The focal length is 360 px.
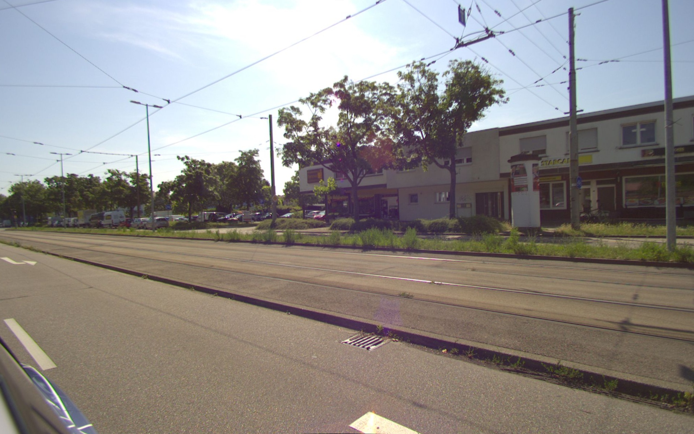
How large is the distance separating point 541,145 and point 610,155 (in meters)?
4.02

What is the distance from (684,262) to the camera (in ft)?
25.2

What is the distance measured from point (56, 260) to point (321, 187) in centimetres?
2351

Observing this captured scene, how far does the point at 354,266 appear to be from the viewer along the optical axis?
379 inches

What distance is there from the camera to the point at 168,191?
46852mm

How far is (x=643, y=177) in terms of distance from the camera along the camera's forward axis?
26688mm

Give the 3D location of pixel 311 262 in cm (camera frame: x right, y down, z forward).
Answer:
(-89, 134, 1065)

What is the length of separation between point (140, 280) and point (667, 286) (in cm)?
1138

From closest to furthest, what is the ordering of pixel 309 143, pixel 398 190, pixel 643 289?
pixel 643 289
pixel 309 143
pixel 398 190

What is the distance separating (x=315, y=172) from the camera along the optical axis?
1544 inches

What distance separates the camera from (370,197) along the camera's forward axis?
37180 millimetres

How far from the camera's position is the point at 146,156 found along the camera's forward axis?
81.7ft

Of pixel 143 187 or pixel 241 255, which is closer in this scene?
pixel 241 255

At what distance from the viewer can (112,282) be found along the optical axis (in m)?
9.20

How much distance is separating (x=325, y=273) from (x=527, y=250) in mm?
5615

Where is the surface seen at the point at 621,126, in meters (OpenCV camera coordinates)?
(17.14, -5.35, 22.11)

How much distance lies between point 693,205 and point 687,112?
5.48m

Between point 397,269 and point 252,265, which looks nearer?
point 397,269

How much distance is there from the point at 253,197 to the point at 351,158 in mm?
24865

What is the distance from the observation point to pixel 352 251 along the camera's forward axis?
13.3 metres

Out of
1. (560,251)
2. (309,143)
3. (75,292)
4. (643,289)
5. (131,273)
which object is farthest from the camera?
(309,143)

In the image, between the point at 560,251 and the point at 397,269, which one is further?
the point at 560,251

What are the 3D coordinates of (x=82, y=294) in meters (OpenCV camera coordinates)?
(-5.35, 1.59, 7.46)
